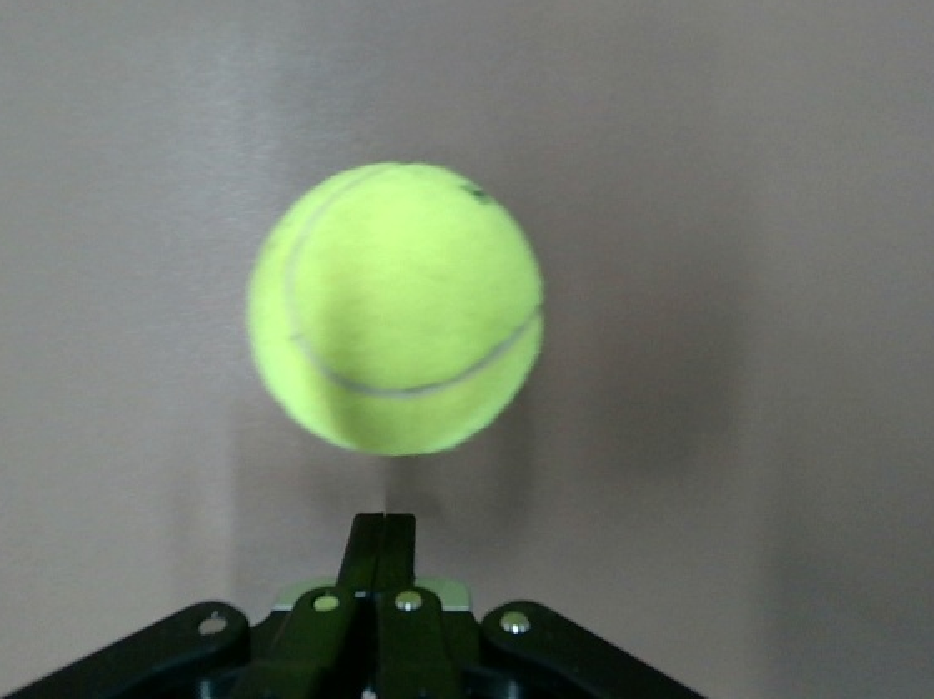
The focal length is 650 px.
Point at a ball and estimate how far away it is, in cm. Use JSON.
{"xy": [398, 308], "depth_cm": 12.3}
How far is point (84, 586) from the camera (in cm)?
17.5
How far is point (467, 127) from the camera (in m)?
0.173
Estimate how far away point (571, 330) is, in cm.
17.7
